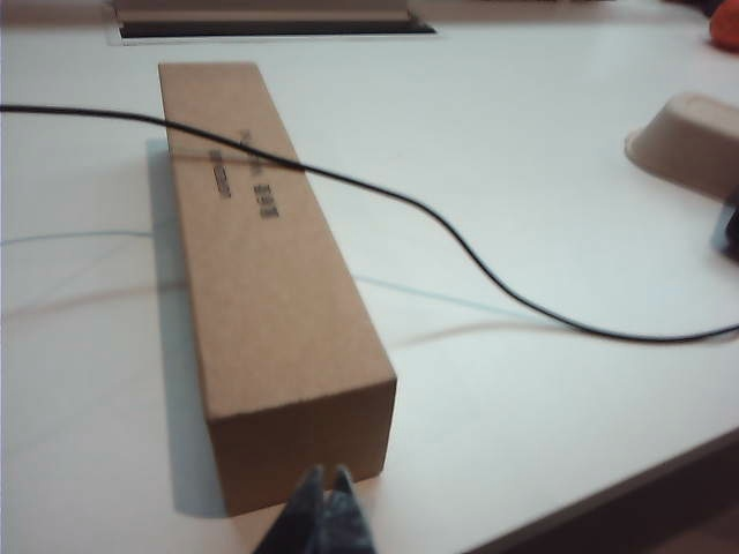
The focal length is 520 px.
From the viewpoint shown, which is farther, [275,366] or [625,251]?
[625,251]

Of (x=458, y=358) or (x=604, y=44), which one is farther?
(x=604, y=44)

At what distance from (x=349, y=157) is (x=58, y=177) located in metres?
0.21

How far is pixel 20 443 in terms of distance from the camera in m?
0.22

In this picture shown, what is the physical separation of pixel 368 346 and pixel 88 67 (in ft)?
1.50

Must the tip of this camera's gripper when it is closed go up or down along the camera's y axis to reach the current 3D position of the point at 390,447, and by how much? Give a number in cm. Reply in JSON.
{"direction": "down", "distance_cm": 3.9}

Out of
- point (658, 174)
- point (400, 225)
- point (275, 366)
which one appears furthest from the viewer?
point (658, 174)

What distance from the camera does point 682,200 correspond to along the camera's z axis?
0.44 m

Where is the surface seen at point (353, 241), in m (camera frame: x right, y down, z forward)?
(-0.017, -0.025, 0.350)

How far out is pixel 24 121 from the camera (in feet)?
1.34

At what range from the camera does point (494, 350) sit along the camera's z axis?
29.2 centimetres

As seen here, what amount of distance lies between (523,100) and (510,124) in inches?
2.54

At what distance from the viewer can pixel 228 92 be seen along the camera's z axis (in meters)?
0.34

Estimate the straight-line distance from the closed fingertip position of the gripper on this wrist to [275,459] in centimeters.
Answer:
10.4

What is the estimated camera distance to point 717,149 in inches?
17.40

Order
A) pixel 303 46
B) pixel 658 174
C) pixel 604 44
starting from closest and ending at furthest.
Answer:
pixel 658 174 < pixel 303 46 < pixel 604 44

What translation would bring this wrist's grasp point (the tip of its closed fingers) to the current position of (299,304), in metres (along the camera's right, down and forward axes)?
(-0.022, -0.028, 0.113)

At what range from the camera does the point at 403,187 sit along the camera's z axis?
1.333 ft

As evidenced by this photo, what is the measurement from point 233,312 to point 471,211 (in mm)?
237

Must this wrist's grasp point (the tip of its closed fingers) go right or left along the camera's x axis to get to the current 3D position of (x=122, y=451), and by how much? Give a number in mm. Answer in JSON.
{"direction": "left", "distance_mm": 100}

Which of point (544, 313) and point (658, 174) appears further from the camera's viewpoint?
point (658, 174)

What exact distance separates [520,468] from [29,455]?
0.21 meters

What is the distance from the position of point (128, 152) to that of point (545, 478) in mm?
356

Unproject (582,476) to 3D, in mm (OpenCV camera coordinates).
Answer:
(93, 90, 240)

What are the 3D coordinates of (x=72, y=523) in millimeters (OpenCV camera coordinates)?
(-117, 94, 200)

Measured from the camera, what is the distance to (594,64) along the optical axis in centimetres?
67.7

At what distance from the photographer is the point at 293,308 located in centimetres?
20.6
